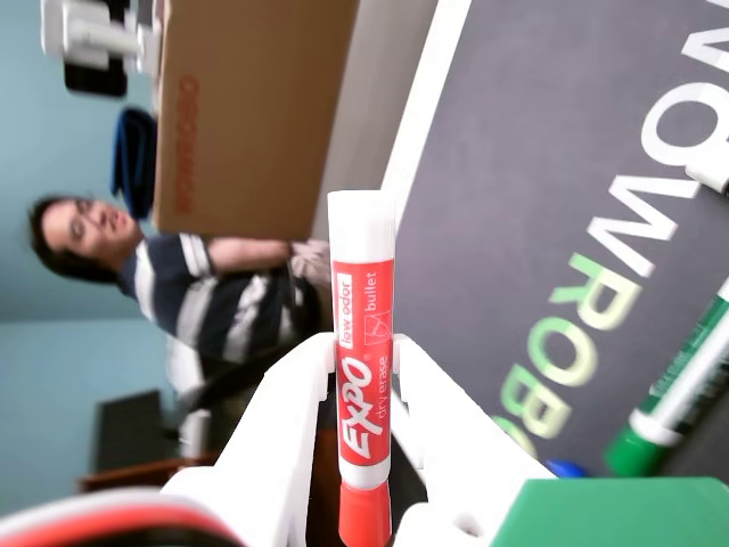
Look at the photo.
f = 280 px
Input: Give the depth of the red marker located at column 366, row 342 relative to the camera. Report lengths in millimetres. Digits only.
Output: 113
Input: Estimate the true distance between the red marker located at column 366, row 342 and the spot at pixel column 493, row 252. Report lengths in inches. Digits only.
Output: 6.2
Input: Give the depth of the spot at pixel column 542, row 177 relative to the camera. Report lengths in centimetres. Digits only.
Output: 19.2
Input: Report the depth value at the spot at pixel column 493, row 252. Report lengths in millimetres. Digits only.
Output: 221
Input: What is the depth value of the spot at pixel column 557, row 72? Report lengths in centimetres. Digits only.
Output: 18.5
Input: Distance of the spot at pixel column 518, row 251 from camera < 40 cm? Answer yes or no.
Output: Yes
